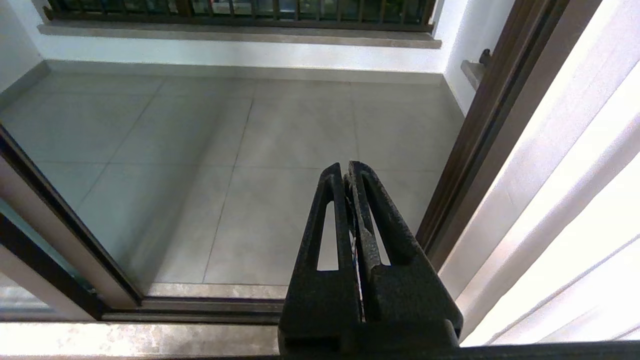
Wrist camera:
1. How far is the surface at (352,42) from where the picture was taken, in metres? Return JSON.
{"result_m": 1.86}
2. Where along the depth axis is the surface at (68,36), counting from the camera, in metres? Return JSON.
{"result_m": 2.02}
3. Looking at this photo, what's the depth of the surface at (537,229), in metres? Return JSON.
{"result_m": 0.43}
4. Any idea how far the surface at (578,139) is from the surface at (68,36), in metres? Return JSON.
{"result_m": 2.63}
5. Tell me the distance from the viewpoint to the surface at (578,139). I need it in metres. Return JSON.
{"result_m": 0.37}
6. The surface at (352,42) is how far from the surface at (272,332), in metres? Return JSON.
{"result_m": 1.56}
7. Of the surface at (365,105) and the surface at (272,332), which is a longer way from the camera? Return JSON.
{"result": "surface at (365,105)"}
